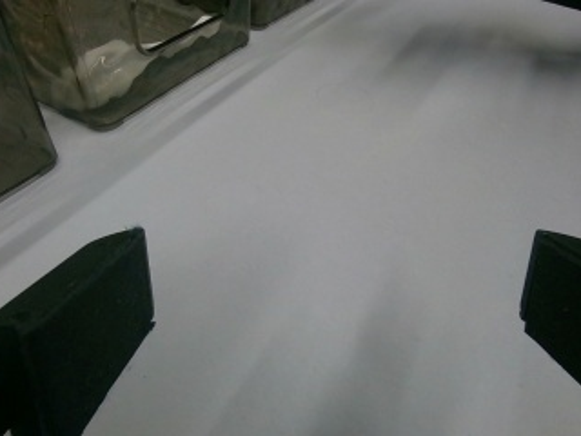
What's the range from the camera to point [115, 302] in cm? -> ~7.3 cm
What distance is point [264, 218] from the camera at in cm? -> ~18.9 cm
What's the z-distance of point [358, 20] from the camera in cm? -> ~36.1 cm
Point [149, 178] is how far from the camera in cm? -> ~19.9 cm
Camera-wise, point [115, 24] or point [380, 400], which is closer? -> Point [380, 400]
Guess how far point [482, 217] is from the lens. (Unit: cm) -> ~20.5 cm
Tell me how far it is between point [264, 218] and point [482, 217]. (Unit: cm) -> ~11.5 cm
